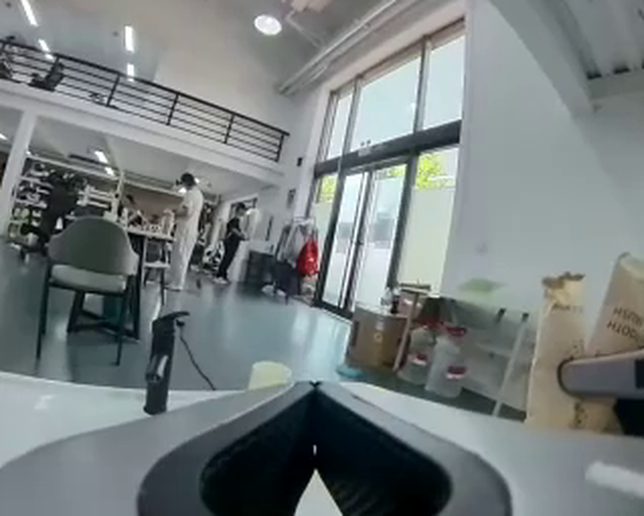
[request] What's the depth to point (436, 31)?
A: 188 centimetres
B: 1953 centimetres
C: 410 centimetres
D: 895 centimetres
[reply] C
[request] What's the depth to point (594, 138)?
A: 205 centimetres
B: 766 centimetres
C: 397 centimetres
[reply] A
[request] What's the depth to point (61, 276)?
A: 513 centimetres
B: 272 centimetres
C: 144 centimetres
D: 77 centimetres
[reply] C
